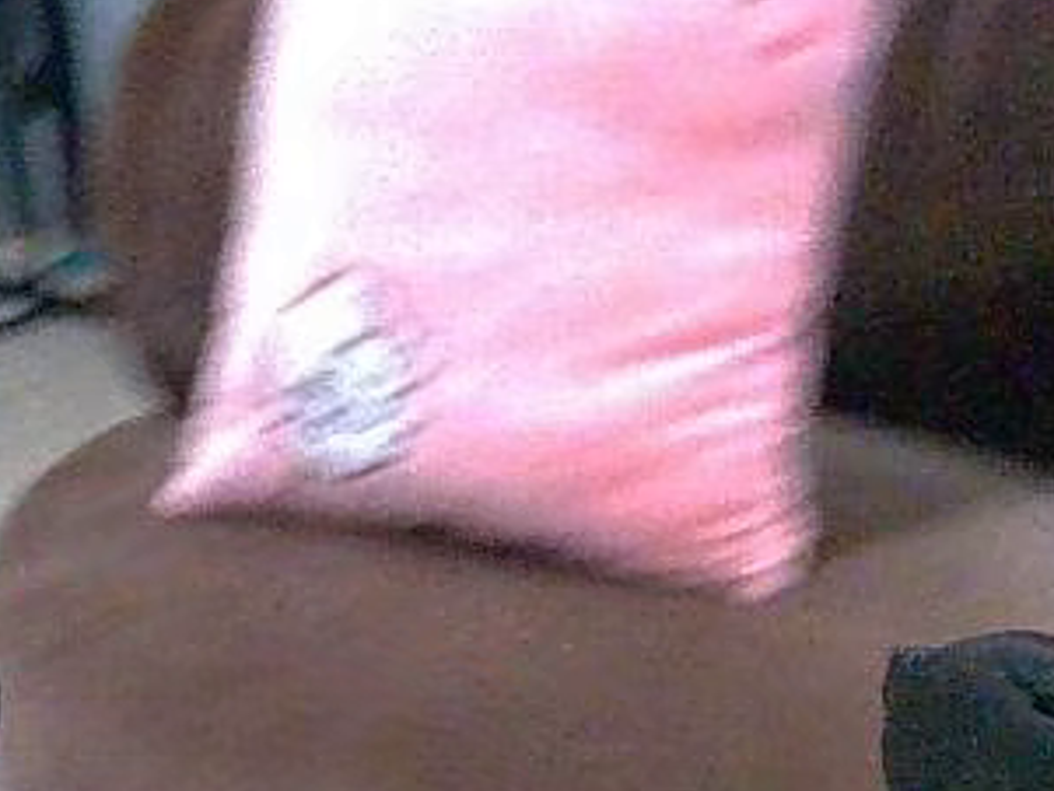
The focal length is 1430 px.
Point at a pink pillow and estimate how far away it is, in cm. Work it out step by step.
Pixel: (569, 138)
Edge pixels: (254, 72), (846, 181)
Apparent span = √((846 - 254)² + (181 - 72)²) = 602 px
Real span ≈ 25.3 cm
Distance from the camera = focal length × real span / apparent span = 1430 × 25.3 / 602 = 60.1 cm
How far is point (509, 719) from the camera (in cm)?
52.7
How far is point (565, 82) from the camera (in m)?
0.55
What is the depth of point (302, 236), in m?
0.60
